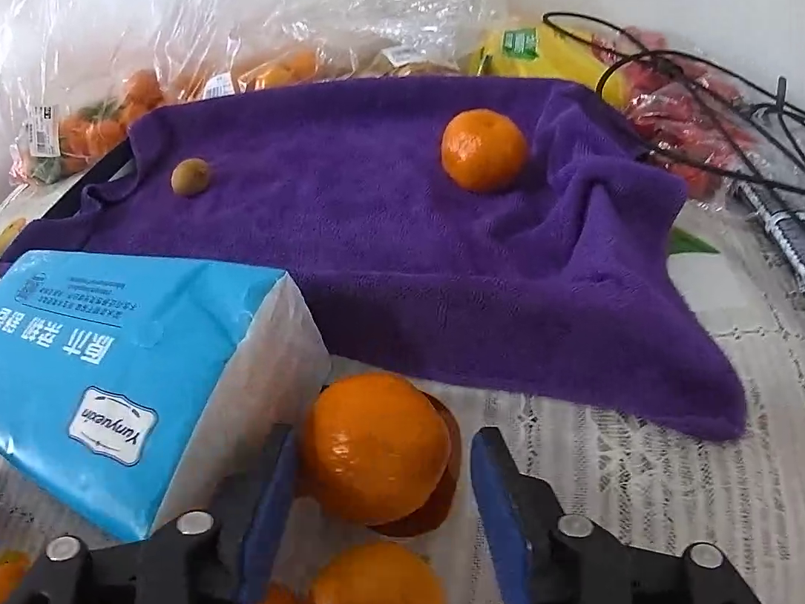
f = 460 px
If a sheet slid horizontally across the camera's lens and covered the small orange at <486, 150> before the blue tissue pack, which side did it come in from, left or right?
right
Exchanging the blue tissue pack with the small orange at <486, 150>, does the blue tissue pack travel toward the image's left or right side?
right
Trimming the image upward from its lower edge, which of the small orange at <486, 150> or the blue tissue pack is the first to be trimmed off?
the blue tissue pack
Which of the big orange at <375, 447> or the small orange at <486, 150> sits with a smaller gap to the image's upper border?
the small orange
